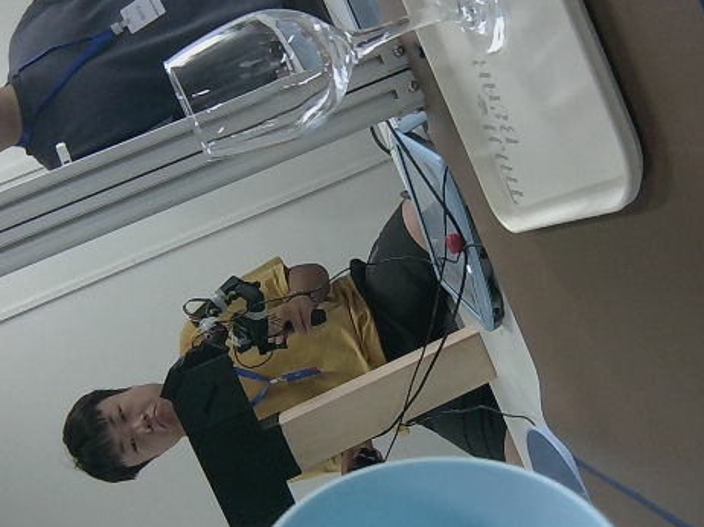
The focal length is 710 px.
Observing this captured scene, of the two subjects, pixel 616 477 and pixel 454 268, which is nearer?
pixel 616 477

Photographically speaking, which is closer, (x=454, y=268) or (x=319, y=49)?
(x=319, y=49)

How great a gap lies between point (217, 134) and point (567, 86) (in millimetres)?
200

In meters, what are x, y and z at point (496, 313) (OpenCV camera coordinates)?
(0.217, 0.075, 1.058)

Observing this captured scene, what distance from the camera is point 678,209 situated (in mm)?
338

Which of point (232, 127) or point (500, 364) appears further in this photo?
point (500, 364)

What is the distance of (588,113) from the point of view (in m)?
0.378

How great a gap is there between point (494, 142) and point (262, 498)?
2.954 ft

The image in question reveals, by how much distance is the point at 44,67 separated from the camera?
154.6cm

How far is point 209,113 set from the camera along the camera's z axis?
41.7cm

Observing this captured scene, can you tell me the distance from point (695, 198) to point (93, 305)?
238.5 cm

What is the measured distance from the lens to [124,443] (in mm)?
1716

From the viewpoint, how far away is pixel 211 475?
1.217 meters

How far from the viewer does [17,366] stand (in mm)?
2429

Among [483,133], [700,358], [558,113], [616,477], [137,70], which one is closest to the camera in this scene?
[700,358]

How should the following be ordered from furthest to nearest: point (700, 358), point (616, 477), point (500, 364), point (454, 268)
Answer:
point (500, 364), point (454, 268), point (616, 477), point (700, 358)

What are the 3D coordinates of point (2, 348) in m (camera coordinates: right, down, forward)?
(-1.170, 0.285, 2.428)

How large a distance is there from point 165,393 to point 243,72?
901 mm

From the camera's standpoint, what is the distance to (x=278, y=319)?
4.708 ft

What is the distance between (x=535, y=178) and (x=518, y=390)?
0.754 metres

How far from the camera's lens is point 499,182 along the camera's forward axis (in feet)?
1.773

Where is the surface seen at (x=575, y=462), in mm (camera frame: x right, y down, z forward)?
(215, 191, 663)

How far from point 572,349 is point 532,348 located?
94 millimetres
